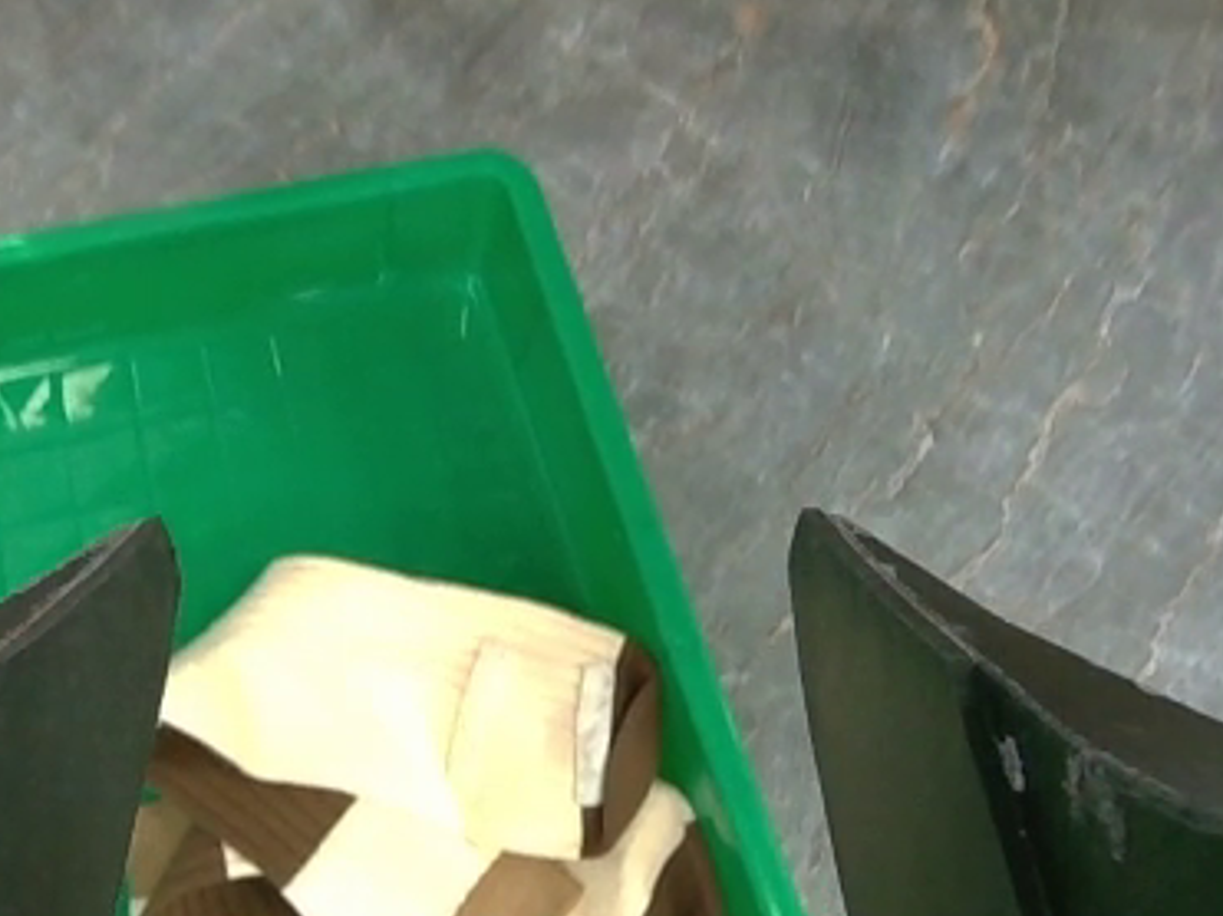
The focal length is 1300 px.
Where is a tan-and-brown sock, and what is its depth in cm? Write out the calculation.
Position in the image: (496, 716)
Edge pixels: (206, 632), (654, 768)
Size in pixels = √((654 − 206)² + (768 − 632)²) = 468 px
True size ≈ 13.7 cm
Depth = focal length × true size / size in pixels = 1300 × 13.7 / 468 = 38.1 cm
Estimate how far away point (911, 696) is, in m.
0.10
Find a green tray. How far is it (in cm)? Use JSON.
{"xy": [351, 367], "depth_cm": 47.2}
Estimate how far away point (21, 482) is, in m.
0.44
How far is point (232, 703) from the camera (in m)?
0.36
